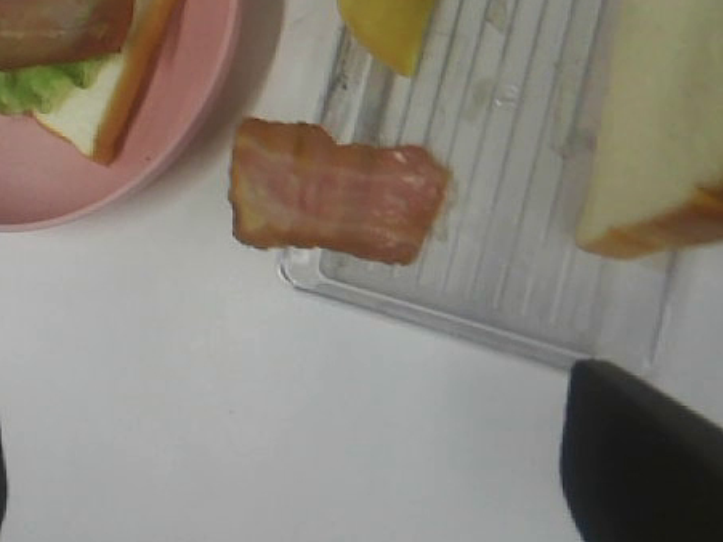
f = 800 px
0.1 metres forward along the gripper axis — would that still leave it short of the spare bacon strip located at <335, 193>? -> Yes
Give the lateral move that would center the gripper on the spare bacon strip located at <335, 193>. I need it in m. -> Right 0.030 metres
